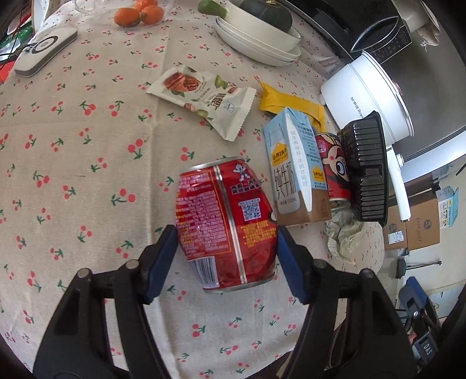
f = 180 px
Any idea how far the yellow packet @ (x=274, y=101) is from the dented red drink can @ (x=227, y=229) (centimeters)? Round it. Answer in JSON.
Answer:
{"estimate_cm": 19}
Verify: width of the dented red drink can @ (x=227, y=229) > 8.2 cm? Answer in JSON.
Answer:
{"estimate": false}
which of the yellow packet @ (x=274, y=101) and the dented red drink can @ (x=227, y=229) does the camera see from farther away
Answer in JSON.
Answer:
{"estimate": "yellow packet"}
